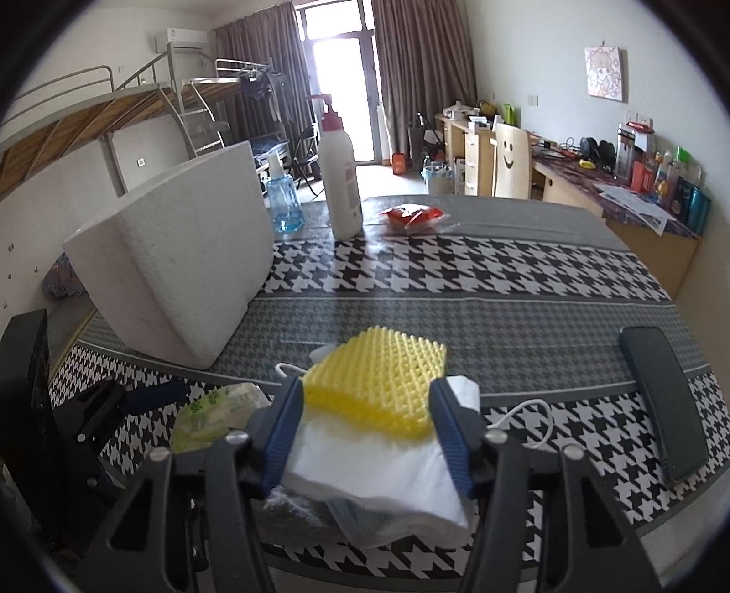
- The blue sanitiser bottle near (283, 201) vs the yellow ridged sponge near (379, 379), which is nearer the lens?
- the yellow ridged sponge
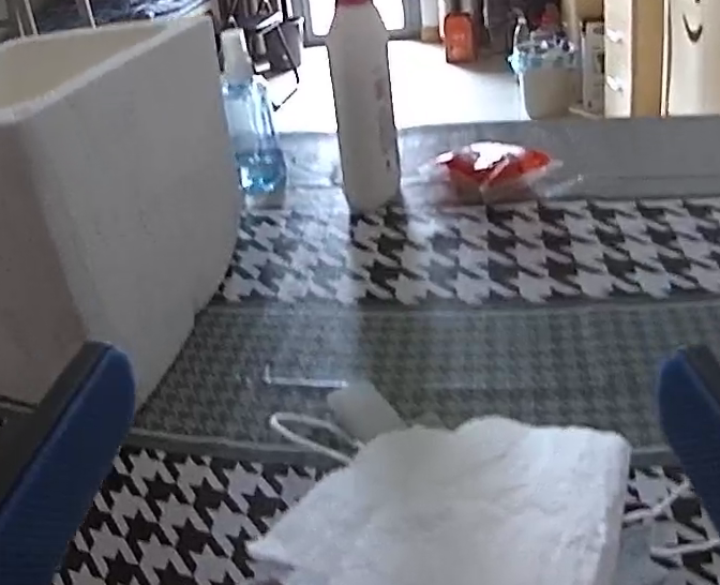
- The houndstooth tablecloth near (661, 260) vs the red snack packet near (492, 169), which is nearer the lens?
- the houndstooth tablecloth
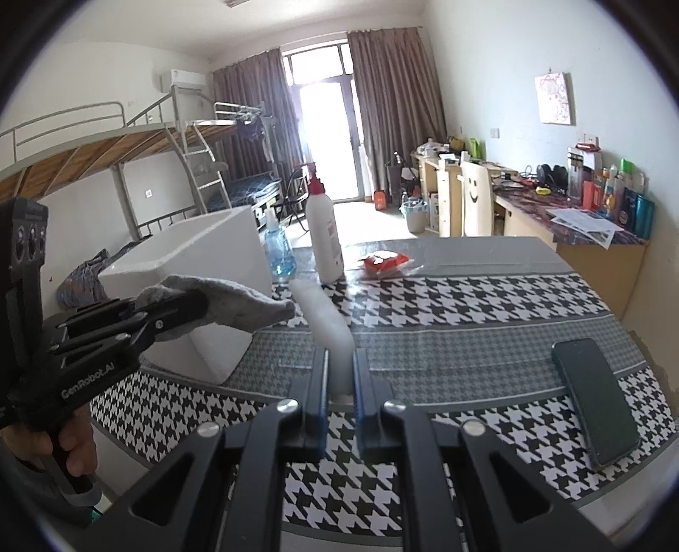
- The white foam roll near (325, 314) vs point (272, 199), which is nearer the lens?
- the white foam roll near (325, 314)
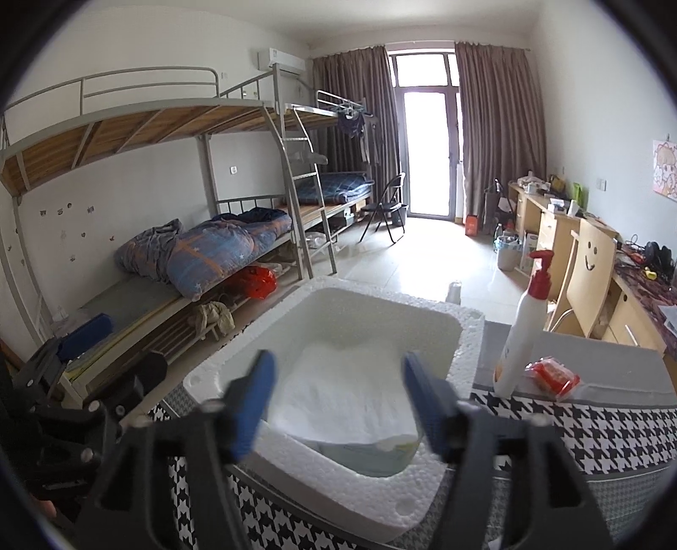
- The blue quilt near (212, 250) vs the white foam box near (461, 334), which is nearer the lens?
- the white foam box
